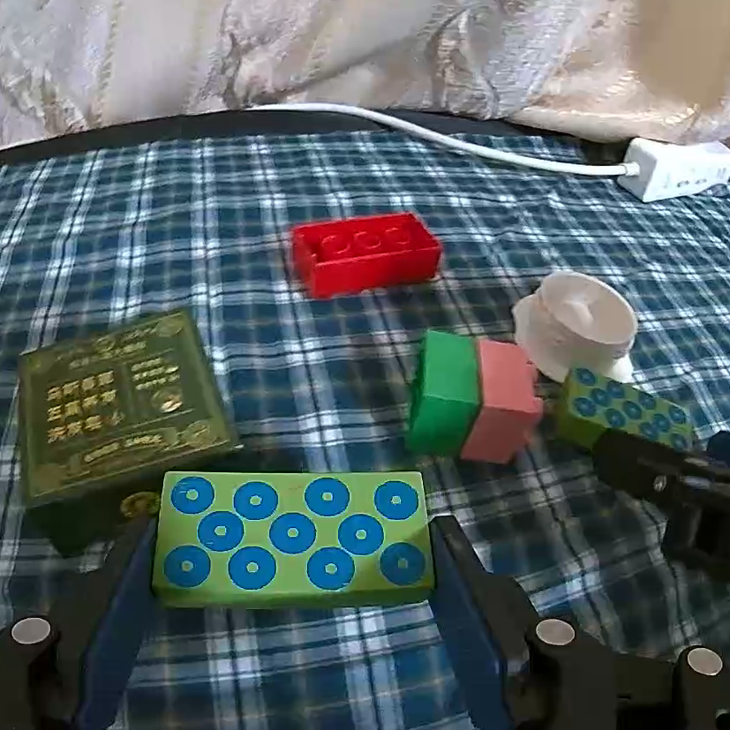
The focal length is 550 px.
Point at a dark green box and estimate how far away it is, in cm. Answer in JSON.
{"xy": [124, 407], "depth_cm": 15.9}
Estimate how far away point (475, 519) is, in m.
0.173
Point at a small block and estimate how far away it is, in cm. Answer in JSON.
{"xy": [511, 410], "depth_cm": 16.7}
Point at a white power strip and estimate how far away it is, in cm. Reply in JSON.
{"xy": [668, 172], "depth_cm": 32.9}
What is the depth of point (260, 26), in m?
0.324
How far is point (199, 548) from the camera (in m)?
0.109
